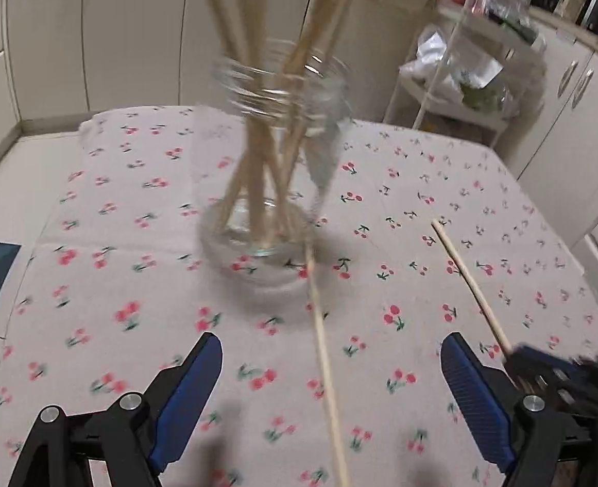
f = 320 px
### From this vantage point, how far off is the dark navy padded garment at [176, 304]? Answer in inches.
not visible

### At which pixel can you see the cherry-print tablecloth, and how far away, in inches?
[136, 308], 6.3 in

